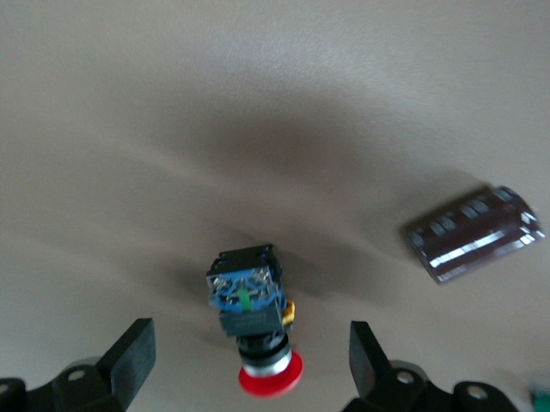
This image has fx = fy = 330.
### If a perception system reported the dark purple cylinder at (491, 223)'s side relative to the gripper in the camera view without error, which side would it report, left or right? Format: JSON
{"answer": "right"}

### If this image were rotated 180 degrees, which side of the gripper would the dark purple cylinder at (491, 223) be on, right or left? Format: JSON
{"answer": "left"}

